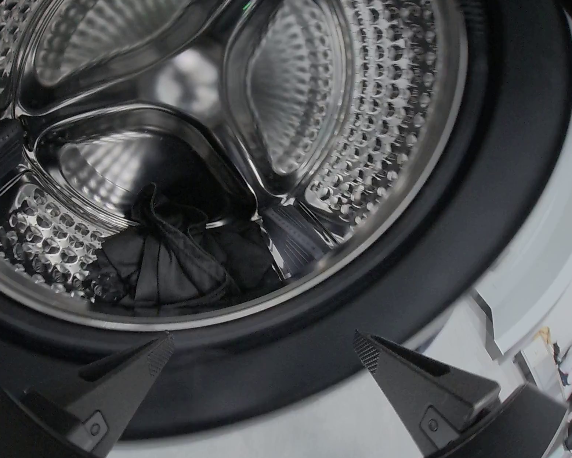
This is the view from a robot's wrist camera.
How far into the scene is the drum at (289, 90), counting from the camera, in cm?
26 centimeters

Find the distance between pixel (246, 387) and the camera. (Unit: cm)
9 centimeters

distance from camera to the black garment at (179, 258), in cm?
17 centimeters

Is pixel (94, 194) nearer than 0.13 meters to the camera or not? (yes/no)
No

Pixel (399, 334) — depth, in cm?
10 centimeters

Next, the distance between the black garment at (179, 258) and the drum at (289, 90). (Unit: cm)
28 centimeters

